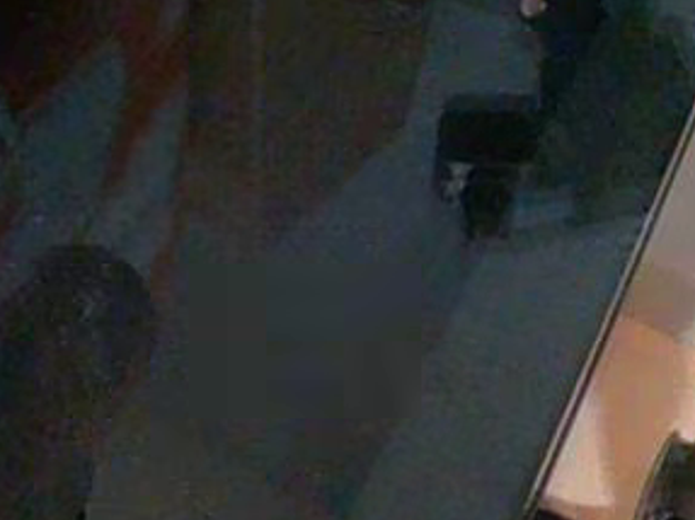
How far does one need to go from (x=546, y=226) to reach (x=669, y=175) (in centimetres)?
4.4

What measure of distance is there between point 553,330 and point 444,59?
3.64 inches

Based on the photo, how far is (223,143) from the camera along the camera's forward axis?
11.16 inches

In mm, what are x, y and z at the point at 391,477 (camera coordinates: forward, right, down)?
(248, 11, 54)

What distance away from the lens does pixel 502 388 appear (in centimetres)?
26.1

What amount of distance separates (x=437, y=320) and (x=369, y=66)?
0.278 feet

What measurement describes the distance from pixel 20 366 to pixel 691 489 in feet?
1.66

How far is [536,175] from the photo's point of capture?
288 millimetres

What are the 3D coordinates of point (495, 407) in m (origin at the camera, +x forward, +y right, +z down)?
(0.258, 0.038, 0.039)

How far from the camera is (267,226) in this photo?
27.3cm

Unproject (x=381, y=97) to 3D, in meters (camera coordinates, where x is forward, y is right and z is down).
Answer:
(0.296, 0.010, -0.049)

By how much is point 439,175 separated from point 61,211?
0.11 meters

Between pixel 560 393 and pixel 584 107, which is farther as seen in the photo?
pixel 584 107

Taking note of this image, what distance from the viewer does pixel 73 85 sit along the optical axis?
28.7 cm

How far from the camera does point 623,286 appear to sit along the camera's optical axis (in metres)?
0.28

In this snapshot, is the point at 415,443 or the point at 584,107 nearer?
the point at 415,443

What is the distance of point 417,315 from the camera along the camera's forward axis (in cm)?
26.6

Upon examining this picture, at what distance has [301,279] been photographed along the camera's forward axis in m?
0.27

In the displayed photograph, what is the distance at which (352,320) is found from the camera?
0.865 feet

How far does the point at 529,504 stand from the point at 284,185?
0.11 metres
